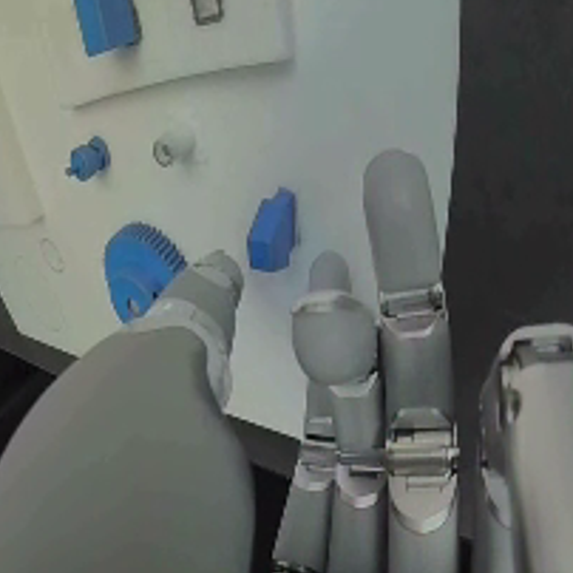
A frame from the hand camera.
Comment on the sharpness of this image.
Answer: The image is somewhat soft and grainy, with little fine detail.
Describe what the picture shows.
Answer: A gray robotic hand reaches over a white surface holding several blue parts, including a toothed gear, and a small whitish cylindrical piece.
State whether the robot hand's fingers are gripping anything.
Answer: The fingers are not visibly gripping any object.
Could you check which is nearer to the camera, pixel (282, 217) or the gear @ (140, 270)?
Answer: The closer one is pixel (282, 217).
